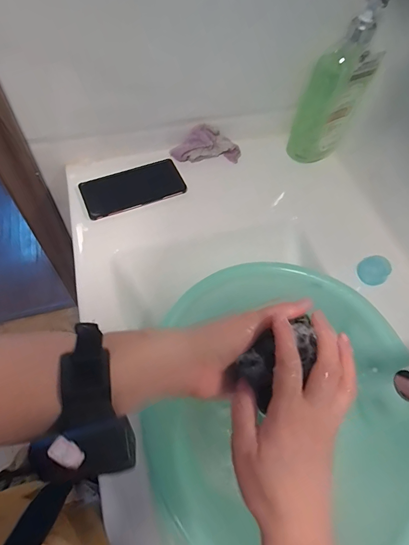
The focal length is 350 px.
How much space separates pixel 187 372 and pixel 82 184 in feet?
1.35

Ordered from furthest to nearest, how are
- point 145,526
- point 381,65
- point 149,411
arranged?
point 381,65 > point 149,411 > point 145,526

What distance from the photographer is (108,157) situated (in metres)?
0.62

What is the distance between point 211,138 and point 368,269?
0.35 metres

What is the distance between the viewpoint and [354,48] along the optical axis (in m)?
0.50

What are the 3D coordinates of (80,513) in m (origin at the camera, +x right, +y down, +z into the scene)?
(-0.136, 0.262, 0.393)

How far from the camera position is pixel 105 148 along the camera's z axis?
0.61 meters

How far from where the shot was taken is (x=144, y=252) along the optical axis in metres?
0.57

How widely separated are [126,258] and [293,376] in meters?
0.35

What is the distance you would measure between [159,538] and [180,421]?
0.14 meters

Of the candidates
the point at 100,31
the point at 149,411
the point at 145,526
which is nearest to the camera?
the point at 145,526

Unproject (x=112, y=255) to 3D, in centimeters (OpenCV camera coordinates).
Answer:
(-14.7, -2.7, 54.9)

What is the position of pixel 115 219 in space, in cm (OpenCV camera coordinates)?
(-14.6, -8.8, 56.3)

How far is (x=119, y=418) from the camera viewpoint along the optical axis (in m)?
0.26

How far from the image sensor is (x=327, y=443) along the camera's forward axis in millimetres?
273

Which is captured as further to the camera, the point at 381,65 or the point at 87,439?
the point at 381,65

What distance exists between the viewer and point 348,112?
1.907 feet

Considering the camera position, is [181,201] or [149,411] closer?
[149,411]

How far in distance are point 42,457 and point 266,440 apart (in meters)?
0.16

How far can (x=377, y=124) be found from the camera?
553 millimetres

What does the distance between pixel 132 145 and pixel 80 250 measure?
219 millimetres

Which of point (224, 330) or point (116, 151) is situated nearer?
point (224, 330)

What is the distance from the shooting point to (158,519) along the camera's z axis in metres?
0.40
